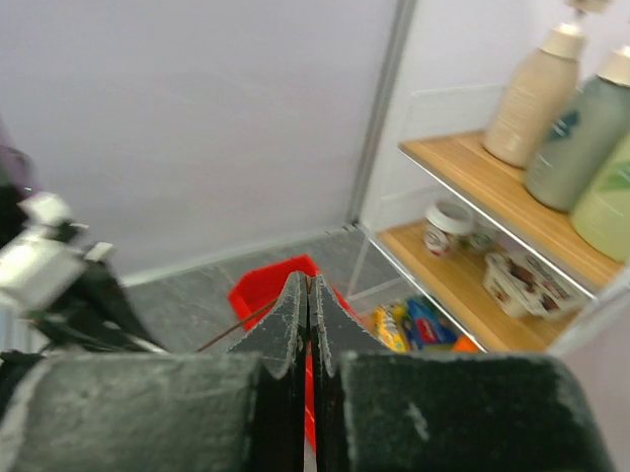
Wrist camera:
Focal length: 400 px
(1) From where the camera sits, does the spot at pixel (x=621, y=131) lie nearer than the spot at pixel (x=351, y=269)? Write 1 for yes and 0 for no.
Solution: 1
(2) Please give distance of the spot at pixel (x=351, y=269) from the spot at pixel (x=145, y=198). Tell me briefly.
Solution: Around 0.480 m, point to point.
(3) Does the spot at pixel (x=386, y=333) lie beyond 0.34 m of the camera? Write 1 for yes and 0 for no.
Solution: 1
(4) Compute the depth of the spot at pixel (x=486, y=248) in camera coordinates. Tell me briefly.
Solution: Estimated at 0.636 m.
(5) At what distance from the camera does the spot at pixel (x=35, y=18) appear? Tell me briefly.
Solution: 0.544 m.
